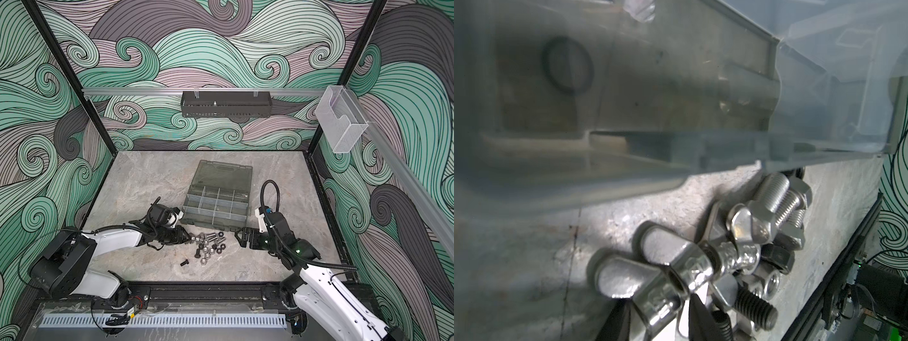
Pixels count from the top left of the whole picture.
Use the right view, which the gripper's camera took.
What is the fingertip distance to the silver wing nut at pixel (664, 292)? 0.8 cm
